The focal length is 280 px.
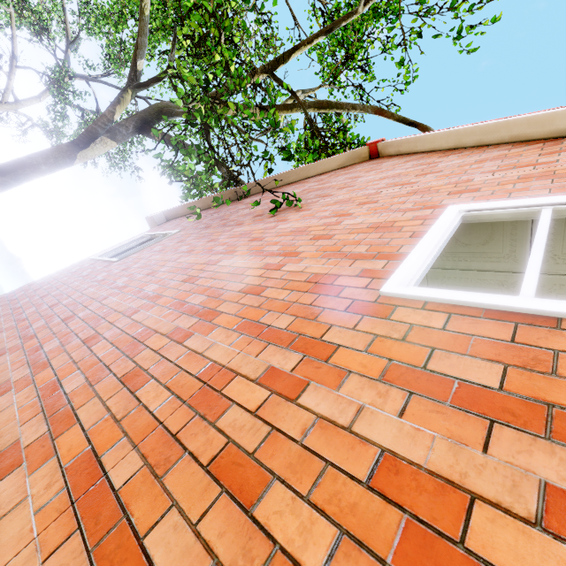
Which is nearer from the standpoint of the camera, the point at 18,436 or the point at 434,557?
the point at 434,557

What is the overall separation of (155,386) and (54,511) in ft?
1.93

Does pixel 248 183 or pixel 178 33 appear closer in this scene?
pixel 178 33

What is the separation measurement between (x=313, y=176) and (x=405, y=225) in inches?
195

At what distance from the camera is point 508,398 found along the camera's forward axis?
91cm

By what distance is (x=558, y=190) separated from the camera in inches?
83.3

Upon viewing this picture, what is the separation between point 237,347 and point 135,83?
29.1ft

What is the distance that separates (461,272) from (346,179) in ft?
8.88

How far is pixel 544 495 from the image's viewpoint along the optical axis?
2.25ft

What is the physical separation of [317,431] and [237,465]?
308 mm

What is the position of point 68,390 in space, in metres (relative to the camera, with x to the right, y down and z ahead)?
(-1.35, 0.68, 1.79)

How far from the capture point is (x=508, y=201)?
2.15 meters

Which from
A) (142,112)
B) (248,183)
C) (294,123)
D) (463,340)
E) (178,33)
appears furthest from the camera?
(142,112)

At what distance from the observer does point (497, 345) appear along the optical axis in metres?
1.10

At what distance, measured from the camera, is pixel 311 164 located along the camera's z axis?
680 cm

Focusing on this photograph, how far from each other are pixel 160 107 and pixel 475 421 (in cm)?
1033

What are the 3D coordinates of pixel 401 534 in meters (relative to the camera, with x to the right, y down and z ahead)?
(0.29, 0.63, 0.71)

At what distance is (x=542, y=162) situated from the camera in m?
2.76

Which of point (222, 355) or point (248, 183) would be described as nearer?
point (222, 355)

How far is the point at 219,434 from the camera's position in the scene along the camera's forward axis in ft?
3.73

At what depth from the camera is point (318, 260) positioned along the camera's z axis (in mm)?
2357

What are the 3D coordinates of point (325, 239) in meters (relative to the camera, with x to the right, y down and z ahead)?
(0.41, -0.43, 2.76)

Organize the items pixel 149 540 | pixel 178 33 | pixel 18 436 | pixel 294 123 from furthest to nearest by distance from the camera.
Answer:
pixel 178 33 → pixel 294 123 → pixel 18 436 → pixel 149 540
